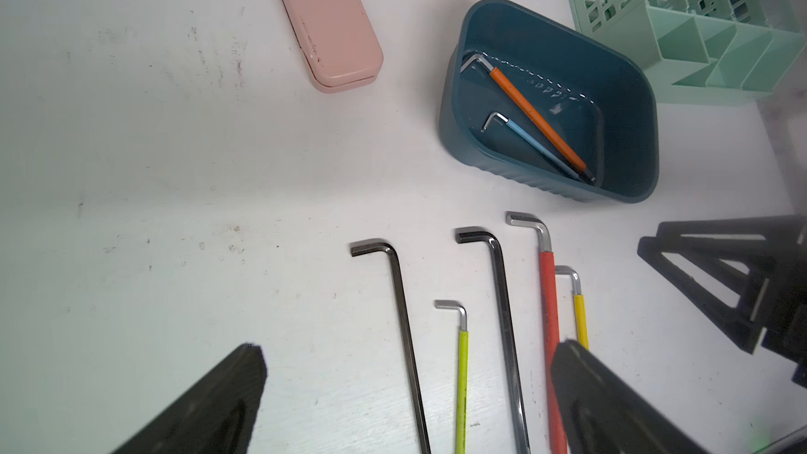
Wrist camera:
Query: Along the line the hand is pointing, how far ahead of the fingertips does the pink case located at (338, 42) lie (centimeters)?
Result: 25.4 centimeters.
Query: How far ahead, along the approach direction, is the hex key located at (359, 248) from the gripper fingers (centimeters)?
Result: 16.1 centimeters.
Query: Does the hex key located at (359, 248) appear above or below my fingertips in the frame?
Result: Above.
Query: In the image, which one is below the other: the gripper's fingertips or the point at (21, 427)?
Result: The point at (21, 427).
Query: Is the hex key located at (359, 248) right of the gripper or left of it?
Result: Left.
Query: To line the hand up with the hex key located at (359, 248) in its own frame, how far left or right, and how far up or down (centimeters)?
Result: Left by 4.6 centimeters; down by 8.7 centimeters.
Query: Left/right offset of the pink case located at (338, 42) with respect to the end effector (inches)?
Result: Left by 2.7 inches.
